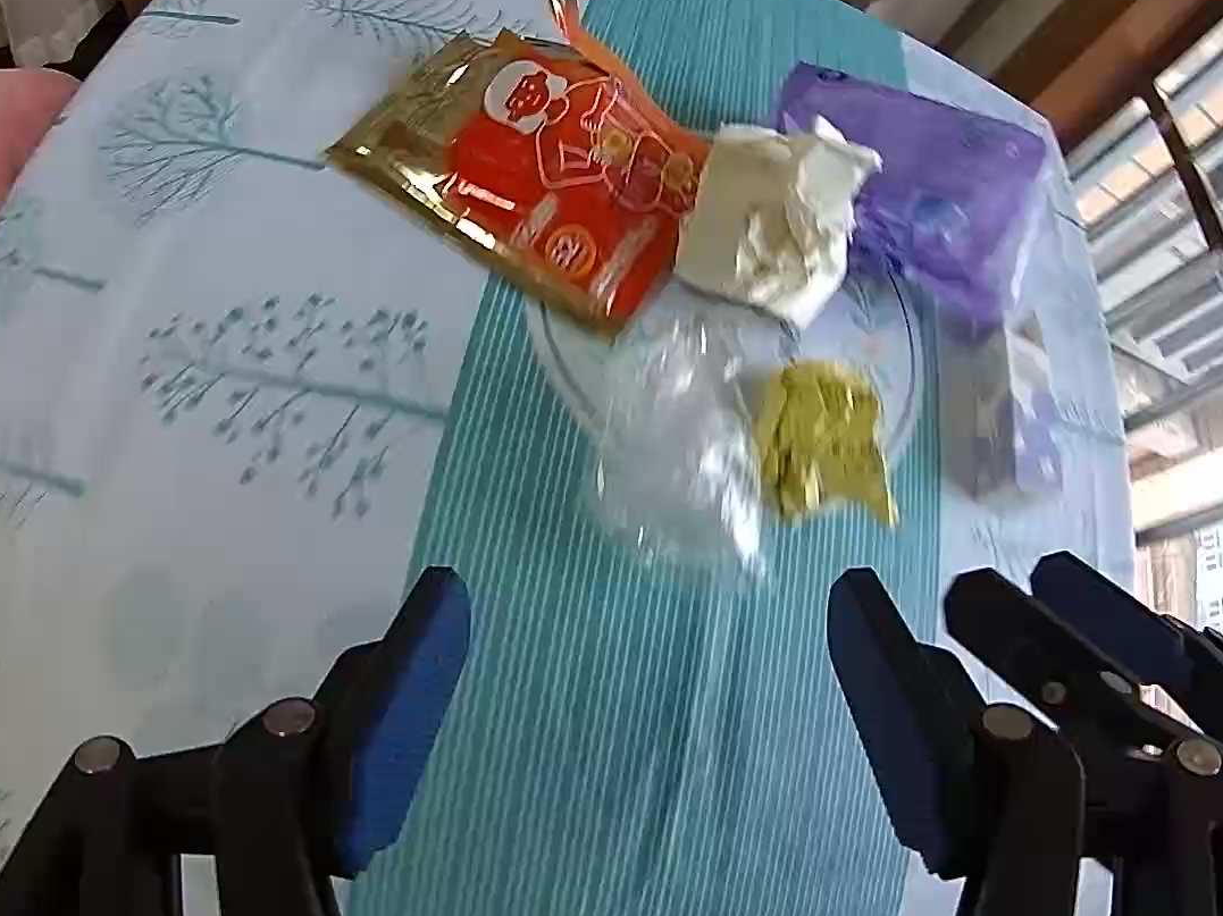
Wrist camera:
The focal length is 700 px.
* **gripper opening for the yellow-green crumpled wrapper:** 48 mm.
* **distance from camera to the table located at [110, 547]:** 190 mm.
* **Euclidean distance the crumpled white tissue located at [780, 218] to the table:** 271 mm.
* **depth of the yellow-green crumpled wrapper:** 255 mm.
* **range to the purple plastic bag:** 309 mm.
